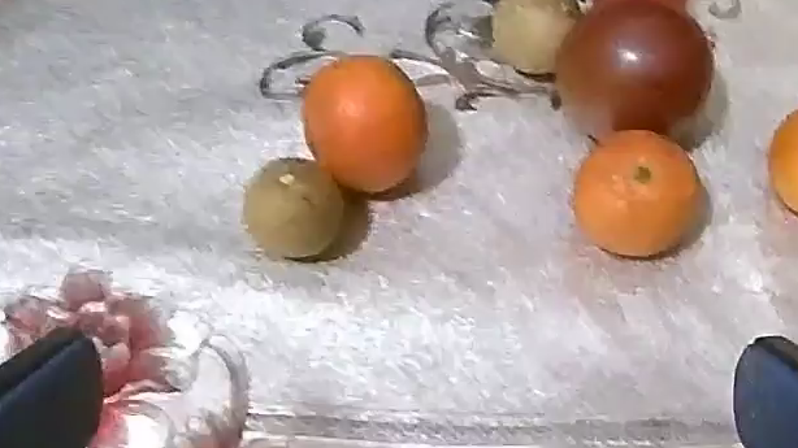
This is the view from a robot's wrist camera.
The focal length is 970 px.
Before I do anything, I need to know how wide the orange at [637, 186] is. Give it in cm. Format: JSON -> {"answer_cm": 3.1}
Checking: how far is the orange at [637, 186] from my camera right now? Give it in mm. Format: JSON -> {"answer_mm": 222}
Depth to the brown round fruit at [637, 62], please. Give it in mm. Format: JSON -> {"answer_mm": 237}
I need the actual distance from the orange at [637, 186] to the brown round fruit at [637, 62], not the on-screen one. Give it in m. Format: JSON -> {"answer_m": 0.033}
